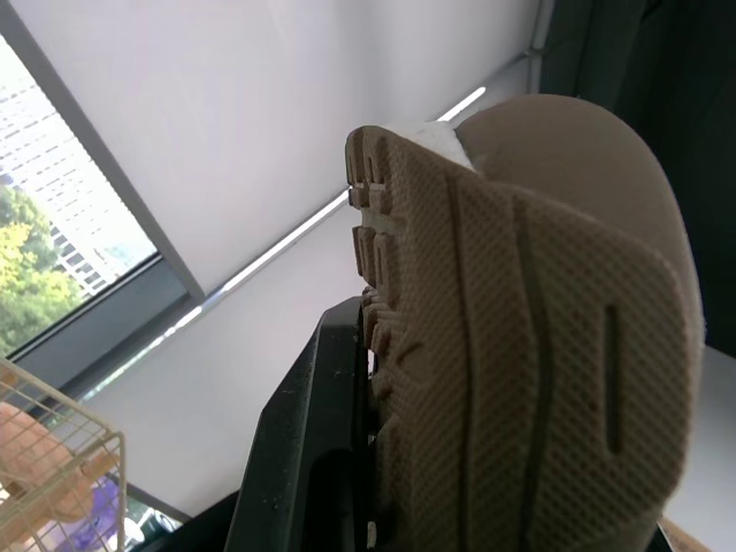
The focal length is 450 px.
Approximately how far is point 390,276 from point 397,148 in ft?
0.061

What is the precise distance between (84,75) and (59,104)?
0.064 metres

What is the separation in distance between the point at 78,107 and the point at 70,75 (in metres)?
0.052

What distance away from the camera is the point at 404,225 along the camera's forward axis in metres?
0.065

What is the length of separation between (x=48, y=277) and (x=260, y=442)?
1362 millimetres

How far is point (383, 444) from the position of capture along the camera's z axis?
0.062 m

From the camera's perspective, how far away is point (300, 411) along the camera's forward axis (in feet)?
0.222

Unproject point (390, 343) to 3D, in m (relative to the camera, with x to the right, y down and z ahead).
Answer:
(0.003, 0.009, 0.065)

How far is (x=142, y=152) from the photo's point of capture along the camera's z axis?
0.883m

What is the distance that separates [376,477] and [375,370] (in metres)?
0.015

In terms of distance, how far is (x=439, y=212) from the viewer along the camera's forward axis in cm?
6.0

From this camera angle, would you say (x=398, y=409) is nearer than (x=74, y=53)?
Yes

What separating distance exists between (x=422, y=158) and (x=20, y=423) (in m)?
0.518

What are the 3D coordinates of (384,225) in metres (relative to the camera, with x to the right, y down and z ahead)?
(0.002, -0.008, 0.071)

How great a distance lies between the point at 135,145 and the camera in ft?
2.847

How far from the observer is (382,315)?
2.66 inches

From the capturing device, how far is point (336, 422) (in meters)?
0.063

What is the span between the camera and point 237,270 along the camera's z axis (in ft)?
4.086

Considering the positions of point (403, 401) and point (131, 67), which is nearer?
point (403, 401)

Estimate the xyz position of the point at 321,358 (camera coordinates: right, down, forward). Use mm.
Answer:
(-8, 13, 73)
